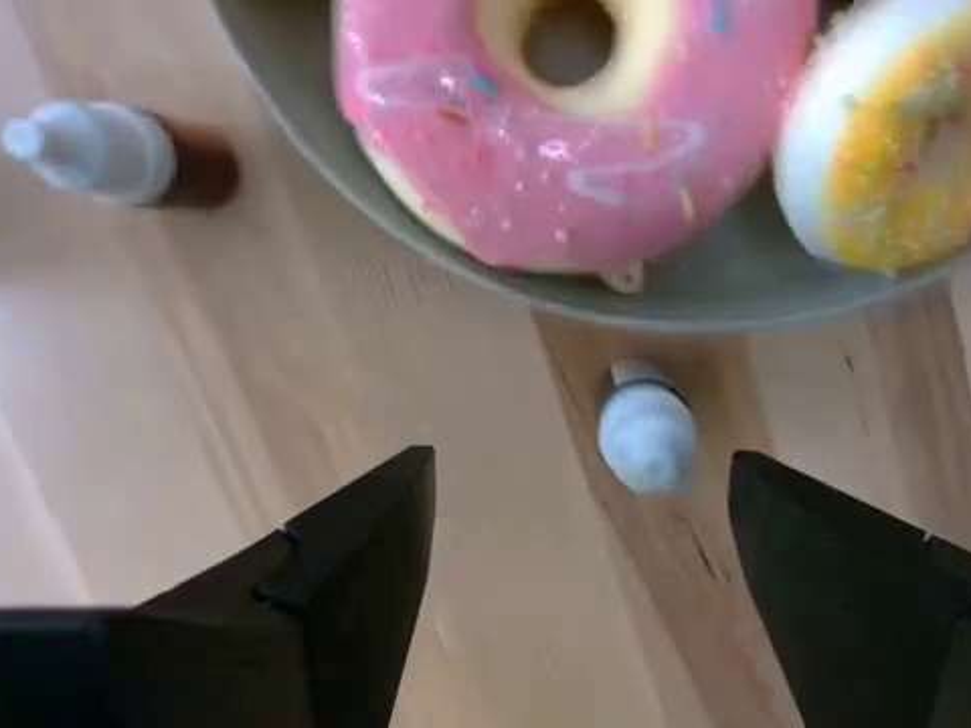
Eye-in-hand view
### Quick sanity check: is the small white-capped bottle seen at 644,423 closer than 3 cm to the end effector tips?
yes

